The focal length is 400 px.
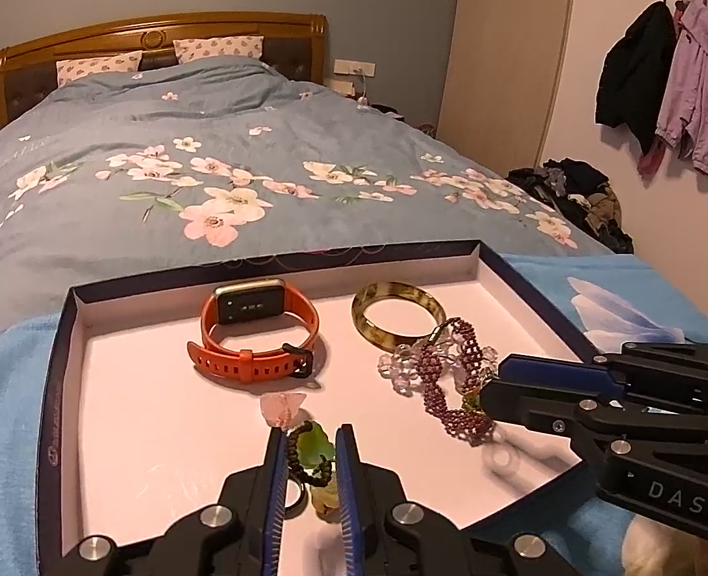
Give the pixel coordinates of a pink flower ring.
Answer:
(282, 408)

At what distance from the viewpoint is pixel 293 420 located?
18.0 centimetres

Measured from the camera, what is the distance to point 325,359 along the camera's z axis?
0.717 ft

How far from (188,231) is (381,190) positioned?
39.8cm

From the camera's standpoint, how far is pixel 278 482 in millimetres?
89

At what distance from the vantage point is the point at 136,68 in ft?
4.91

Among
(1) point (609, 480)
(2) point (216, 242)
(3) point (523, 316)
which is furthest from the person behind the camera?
(2) point (216, 242)

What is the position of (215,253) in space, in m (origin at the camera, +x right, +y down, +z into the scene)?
(-0.146, -0.039, 0.409)

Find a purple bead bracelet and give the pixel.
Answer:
(455,379)

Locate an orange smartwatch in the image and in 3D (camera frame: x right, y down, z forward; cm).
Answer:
[260, 327], at (-5.5, 2.3, 23.1)

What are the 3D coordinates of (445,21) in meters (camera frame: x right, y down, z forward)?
(0.629, -1.712, 2.103)

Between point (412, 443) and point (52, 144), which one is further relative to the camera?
point (52, 144)

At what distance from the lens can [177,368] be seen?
7.66 inches

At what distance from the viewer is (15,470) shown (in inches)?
4.73

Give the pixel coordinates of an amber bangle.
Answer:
(399,314)

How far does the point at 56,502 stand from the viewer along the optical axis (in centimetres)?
10.1

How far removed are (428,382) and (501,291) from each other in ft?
0.42

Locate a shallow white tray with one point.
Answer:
(123, 411)

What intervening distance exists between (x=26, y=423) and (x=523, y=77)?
2.29 metres

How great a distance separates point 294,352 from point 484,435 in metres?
0.11

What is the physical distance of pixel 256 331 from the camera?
0.745 ft

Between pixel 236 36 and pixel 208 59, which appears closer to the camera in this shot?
pixel 208 59
